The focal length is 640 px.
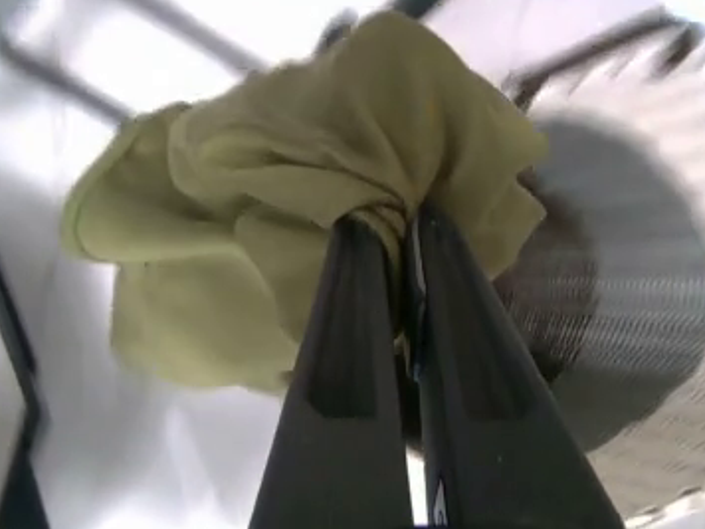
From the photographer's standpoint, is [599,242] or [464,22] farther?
[464,22]

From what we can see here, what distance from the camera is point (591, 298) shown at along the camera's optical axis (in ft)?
2.52

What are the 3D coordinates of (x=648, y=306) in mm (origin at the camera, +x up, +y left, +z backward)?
(-44, -322, -703)

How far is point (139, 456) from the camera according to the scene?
74.4 centimetres

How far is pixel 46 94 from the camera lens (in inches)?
28.57

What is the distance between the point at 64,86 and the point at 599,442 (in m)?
0.69

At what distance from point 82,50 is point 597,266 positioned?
2.179 feet

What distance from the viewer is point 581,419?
0.64 meters

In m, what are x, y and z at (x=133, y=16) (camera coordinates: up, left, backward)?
(0.304, 0.268, -0.760)

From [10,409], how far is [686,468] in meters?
0.51

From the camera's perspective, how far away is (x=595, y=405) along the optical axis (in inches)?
25.61

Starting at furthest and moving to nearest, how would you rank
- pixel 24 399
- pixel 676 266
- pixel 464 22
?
pixel 464 22
pixel 676 266
pixel 24 399

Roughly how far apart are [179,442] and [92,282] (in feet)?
0.70

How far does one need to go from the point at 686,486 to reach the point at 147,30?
72.6cm

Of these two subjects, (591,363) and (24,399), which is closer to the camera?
(24,399)

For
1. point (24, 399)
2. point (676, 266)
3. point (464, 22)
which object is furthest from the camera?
point (464, 22)

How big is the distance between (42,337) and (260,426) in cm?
27.4

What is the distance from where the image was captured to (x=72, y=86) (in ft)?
2.42

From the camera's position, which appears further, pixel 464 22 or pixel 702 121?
pixel 464 22

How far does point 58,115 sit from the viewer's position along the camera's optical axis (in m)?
0.73

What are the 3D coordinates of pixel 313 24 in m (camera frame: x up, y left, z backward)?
(0.320, 0.052, -0.834)

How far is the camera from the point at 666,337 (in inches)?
26.35

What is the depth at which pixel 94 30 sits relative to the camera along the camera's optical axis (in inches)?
29.39
